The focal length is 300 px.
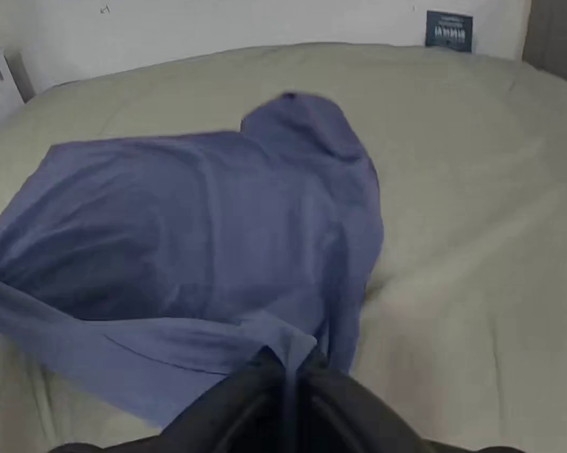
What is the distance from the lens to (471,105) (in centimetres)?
45.7

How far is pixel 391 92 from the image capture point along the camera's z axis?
0.51m

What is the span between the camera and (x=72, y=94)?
2.816 ft

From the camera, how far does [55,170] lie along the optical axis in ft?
1.49

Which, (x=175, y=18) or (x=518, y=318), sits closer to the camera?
(x=518, y=318)

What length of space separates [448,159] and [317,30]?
0.78 metres

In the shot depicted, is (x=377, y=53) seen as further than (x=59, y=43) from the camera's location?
No

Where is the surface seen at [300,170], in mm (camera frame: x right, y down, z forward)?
(21, -67, 357)

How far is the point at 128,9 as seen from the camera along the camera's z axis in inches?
33.55

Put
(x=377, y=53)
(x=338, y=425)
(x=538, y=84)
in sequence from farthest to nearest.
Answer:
(x=377, y=53) > (x=538, y=84) > (x=338, y=425)

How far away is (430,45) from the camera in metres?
0.84

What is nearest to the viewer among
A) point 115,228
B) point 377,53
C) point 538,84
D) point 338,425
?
point 338,425

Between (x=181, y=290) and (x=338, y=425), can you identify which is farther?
(x=181, y=290)

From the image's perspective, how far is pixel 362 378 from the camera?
8.22 inches

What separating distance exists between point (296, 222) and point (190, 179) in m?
0.16

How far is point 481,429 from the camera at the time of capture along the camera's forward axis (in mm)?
164

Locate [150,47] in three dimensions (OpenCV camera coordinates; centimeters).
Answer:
(-52.4, -68.7, 96.8)

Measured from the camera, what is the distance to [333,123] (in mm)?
375

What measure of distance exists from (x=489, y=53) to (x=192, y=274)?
118.0cm

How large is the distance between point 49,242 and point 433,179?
507mm

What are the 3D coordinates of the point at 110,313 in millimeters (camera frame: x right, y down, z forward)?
(-168, 85, 258)

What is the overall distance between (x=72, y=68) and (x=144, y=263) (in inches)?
52.69

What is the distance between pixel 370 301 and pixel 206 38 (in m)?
1.07
